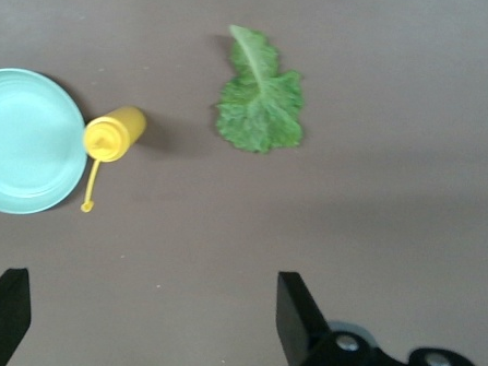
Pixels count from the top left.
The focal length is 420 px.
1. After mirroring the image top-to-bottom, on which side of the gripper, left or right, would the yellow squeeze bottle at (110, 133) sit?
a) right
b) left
b) left
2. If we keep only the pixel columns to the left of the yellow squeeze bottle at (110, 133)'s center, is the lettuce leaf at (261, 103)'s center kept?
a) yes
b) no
b) no
